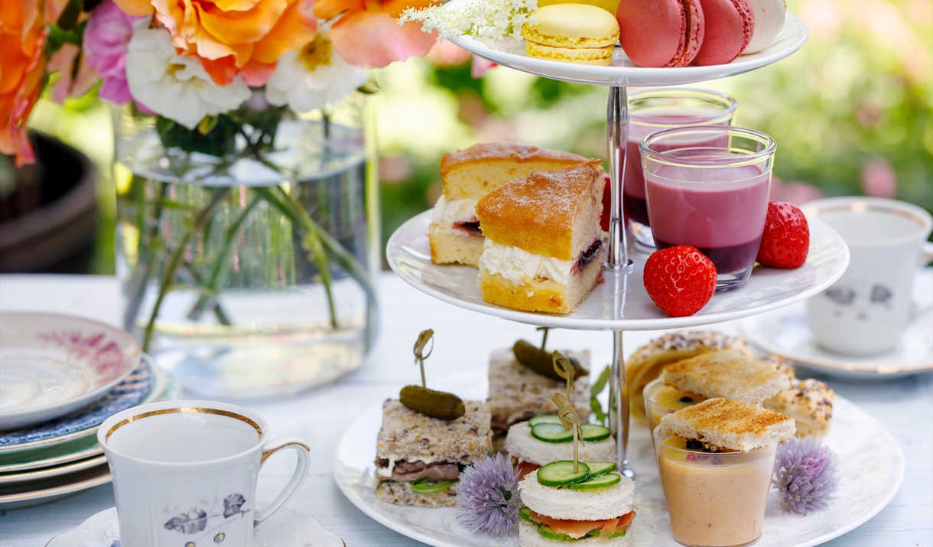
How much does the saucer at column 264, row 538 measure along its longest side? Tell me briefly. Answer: Roughly 5.5 in.
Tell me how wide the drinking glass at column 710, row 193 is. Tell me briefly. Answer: My estimate is 2.4 in.
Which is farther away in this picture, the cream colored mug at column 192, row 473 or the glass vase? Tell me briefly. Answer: That would be the glass vase.
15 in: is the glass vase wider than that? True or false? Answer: False
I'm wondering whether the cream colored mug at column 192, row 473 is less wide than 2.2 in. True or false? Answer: False
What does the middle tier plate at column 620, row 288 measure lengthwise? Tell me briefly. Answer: 8.3 in end to end.
